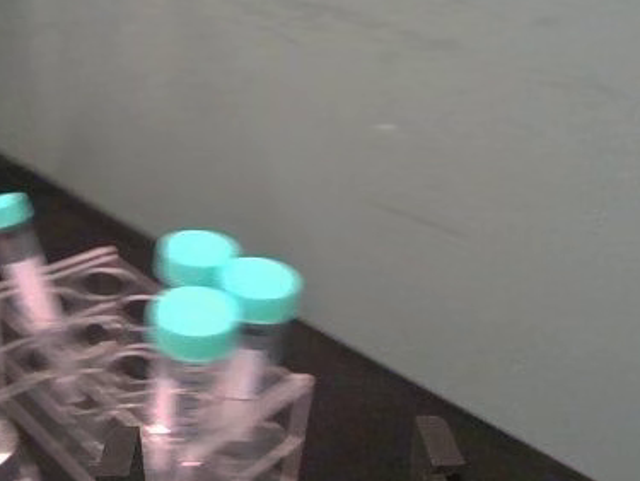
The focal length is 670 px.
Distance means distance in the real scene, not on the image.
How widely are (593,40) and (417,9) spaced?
162 mm

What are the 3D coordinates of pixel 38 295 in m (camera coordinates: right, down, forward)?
(-0.142, 0.028, 0.327)

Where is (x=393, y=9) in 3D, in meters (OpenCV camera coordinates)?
(0.071, -0.227, 0.659)

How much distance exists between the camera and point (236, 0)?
759 millimetres

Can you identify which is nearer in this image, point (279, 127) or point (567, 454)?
point (567, 454)

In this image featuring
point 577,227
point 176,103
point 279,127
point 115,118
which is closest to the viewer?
point 577,227

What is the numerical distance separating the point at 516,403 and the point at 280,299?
527mm

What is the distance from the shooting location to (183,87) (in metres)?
0.852

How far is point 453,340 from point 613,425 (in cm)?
16.9

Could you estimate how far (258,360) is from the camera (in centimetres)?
29.3

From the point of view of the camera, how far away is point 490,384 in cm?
74.5

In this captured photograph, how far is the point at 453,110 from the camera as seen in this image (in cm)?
66.0

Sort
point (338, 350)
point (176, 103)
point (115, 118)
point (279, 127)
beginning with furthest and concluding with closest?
1. point (115, 118)
2. point (176, 103)
3. point (279, 127)
4. point (338, 350)

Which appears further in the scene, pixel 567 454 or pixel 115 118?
pixel 115 118

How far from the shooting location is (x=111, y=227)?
560 mm

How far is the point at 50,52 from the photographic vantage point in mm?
988

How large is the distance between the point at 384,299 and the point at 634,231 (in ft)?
0.910

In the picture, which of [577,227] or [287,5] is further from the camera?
[287,5]

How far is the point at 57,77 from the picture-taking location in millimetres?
998

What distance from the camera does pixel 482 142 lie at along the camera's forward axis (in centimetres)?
65.5

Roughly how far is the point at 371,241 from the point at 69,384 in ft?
1.509

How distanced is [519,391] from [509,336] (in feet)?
0.206

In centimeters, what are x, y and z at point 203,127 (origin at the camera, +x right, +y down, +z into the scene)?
(-15.0, -14.7, 85.6)
